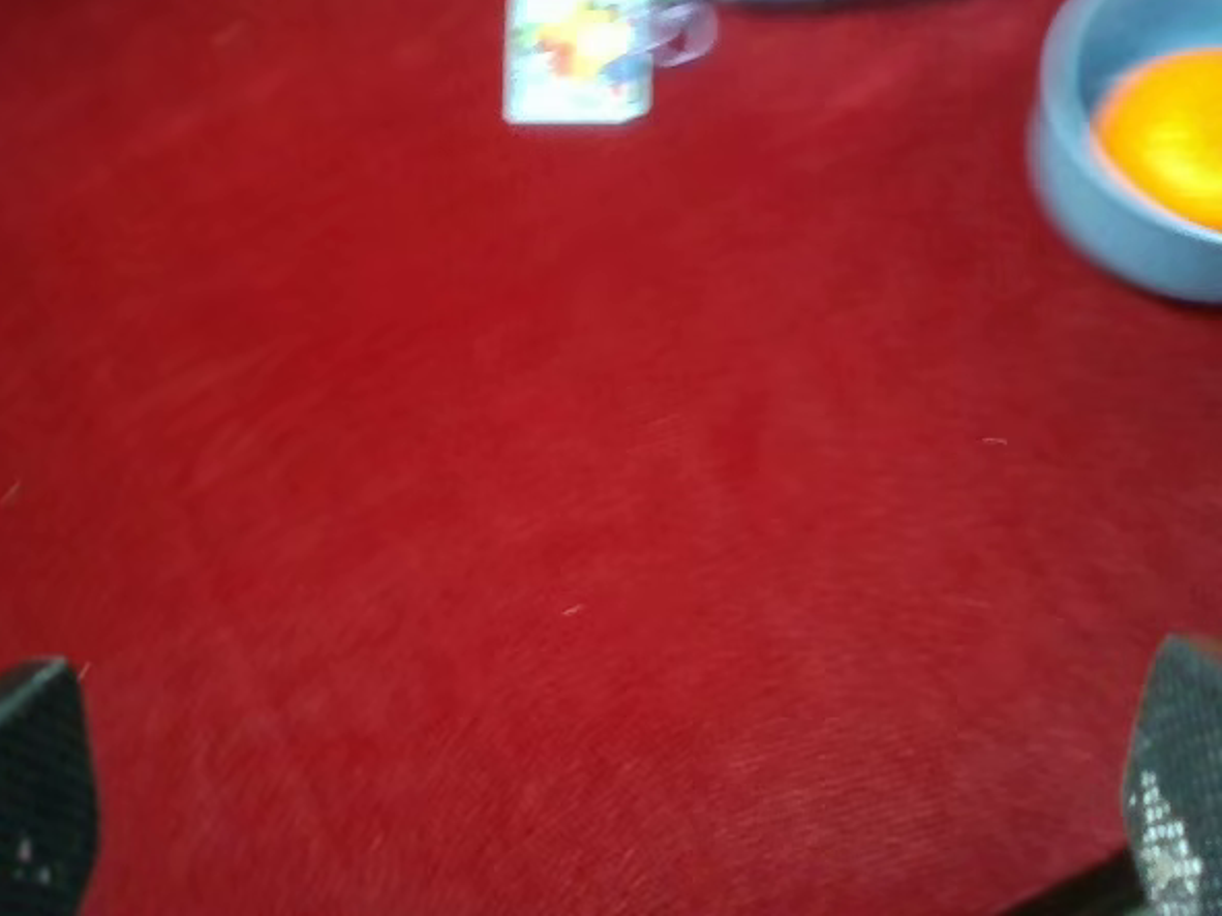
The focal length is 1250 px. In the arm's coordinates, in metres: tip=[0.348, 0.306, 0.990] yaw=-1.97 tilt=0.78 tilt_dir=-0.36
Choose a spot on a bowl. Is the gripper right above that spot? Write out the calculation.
Bowl: at (1082, 180)
Spot straight below the gripper: (617, 857)
Error right in the image ≈ 0.156 m
Error up in the image ≈ 0.206 m
Image right, in the arm's axes = (cos(yaw), sin(yaw)) = (cos(-1.97), sin(-1.97)) = (-0.389, -0.921)
Image up, in the arm's axes = (-sin(yaw), cos(yaw)) = (0.921, -0.389)
Move = error right × image right + error up × image up = 0.156 × (-0.389, -0.921) + 0.206 × (0.921, -0.389) = (0.129, -0.224) m
Target = tip + move = (0.348, 0.306) + (0.129, -0.224) = (0.477, 0.082) m
Distance to move = √(0.129² + (-0.224)²) = 0.258 m
Lined up (within 0.02 m)? 0.258 ≥ 0.02, so no
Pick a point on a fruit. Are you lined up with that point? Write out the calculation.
Fruit: at (1165, 137)
Spot straight below the gripper: (617, 857)
Error right in the image ≈ 0.176 m
Error up in the image ≈ 0.210 m
Image right, in the arm's axes = (cos(yaw), sin(yaw)) = (cos(-1.97), sin(-1.97)) = (-0.389, -0.921)
Image up, in the arm's axes = (-sin(yaw), cos(yaw)) = (0.921, -0.389)
Move = error right × image right + error up × image up = 0.176 × (-0.389, -0.921) + 0.210 × (0.921, -0.389) = (0.125, -0.244) m
Target = tip + move = (0.348, 0.306) + (0.125, -0.244) = (0.473, 0.062) m
Distance to move = √(0.125² + (-0.244)²) = 0.274 m
Lined up (within 0.02 m)? 0.274 ≥ 0.02, so no
